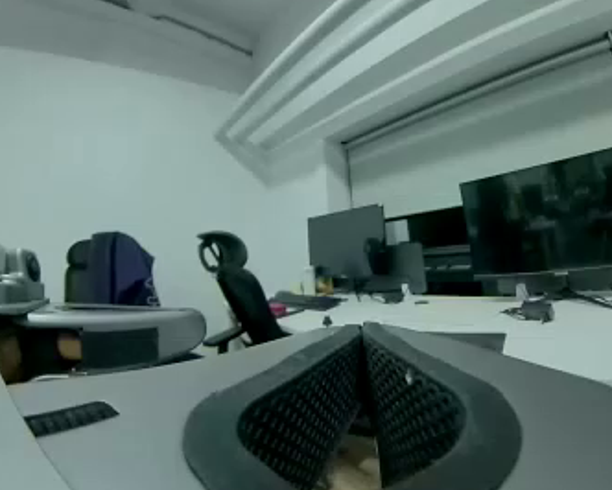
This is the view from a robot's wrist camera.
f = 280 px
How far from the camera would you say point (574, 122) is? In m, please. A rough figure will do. Point (574, 122) sits about 0.76 metres away.
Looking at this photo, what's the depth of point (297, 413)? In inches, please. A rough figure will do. 3 inches, roughly.
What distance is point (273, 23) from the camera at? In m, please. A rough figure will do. 2.21 metres or so.
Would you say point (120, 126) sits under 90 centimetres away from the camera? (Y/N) N.
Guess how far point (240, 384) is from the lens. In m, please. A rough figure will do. Point (240, 384) sits about 0.08 metres away.
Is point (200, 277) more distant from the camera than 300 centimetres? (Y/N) N.
